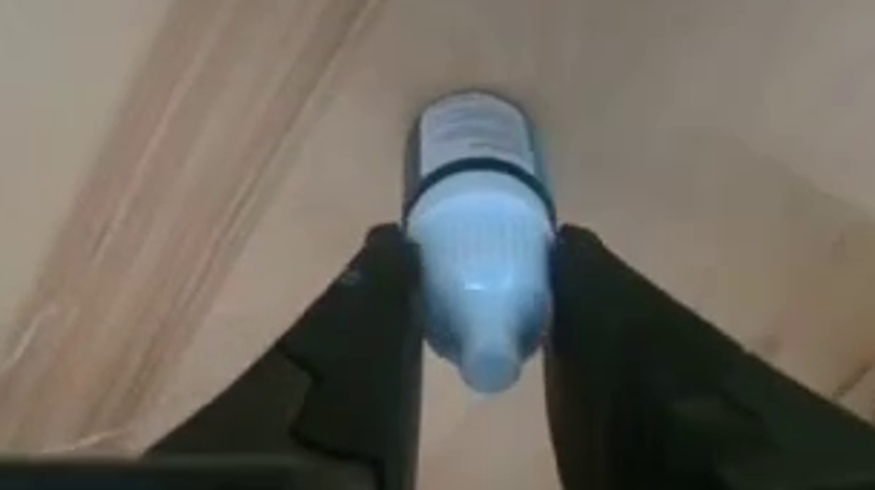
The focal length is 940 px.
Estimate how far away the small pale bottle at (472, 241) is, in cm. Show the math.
Real span: about 1.6 cm
Opposite edges: (420, 253), (554, 225)
Span in pixels = sqrt((554 - 420)^2 + (253 - 225)^2) = 137 px
Distance = focal length * real span / span in pixels = 940 * 1.6 / 137 = 11.0 cm
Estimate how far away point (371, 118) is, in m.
0.132
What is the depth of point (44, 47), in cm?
13.1
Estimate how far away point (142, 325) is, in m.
0.151
